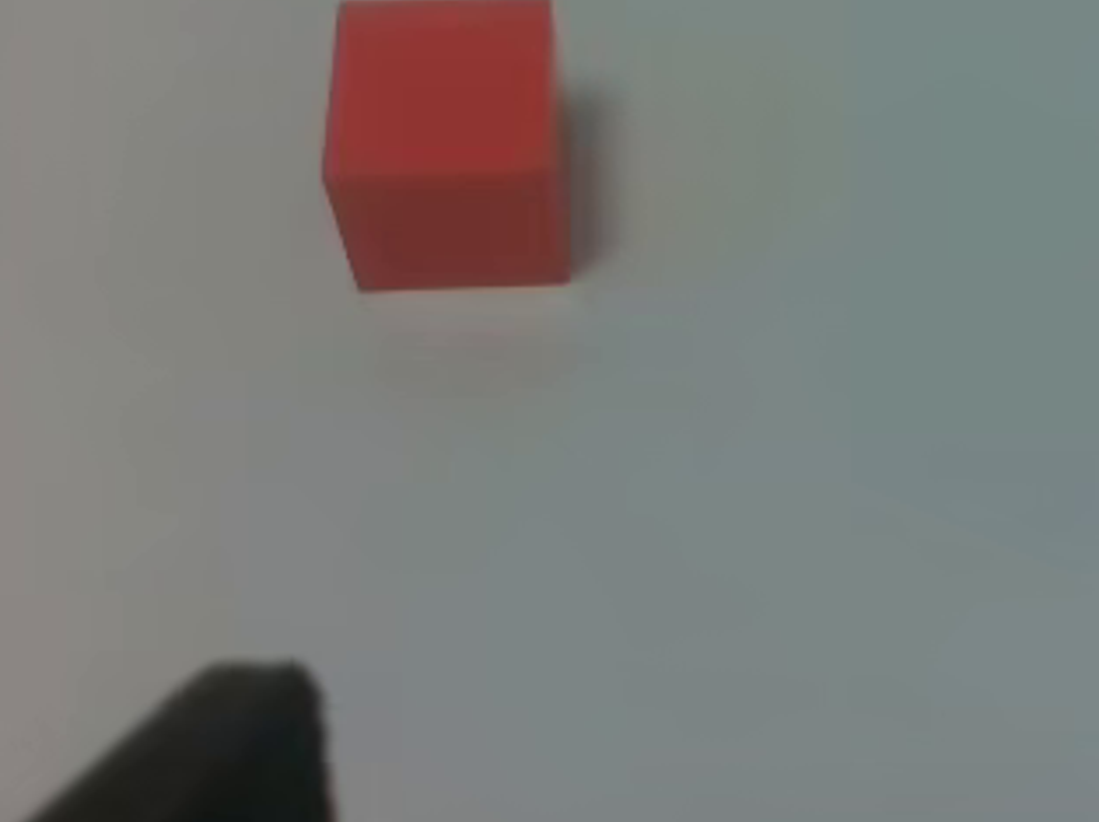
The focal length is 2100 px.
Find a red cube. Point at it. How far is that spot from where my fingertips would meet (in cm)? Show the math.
Where the fingertips would meet: at (925, 757), depth ≈ 12.0 cm
Red cube: at (442, 152), depth ≈ 38.0 cm
Forward = object depth − fingertip depth = 38.0 − 12.0 = 26.0 cm
Right of the fingertips ≈ -7.7 cm
Down from the fingertips ≈ -4.2 cm
Straight-line distance = √(forward² + right² + down²) = √(26.0² + (-7.7)² + (-4.2)²) = 27.4 cm
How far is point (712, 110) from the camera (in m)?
0.43
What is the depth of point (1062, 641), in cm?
36.3
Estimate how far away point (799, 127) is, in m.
0.43
